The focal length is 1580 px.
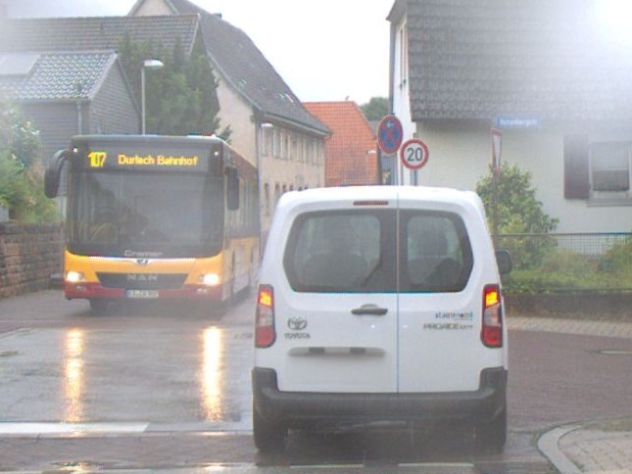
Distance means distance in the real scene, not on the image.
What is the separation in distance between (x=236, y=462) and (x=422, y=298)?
164 centimetres

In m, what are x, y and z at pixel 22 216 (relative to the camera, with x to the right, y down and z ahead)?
(-6.68, -0.44, 36.56)

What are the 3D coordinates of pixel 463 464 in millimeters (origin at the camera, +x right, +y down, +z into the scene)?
(976, 1431, 10400)

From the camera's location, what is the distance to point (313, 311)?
34.6 ft

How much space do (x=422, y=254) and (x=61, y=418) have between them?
393cm

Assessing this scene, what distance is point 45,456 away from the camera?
36.5 feet

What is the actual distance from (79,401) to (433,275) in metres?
4.59

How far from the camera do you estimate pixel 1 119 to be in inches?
1472

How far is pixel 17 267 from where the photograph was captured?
32653 millimetres

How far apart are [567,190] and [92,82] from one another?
2235cm

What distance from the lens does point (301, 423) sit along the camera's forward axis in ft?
34.7

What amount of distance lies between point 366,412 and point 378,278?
2.77 ft

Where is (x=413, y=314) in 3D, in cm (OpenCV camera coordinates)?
(64, 49, 1040)

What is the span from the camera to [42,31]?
65.3m

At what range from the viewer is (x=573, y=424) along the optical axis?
1237 cm

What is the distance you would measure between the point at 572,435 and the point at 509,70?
72.2 feet

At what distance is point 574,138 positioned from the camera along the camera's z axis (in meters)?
32.4

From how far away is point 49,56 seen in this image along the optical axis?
53.2 m
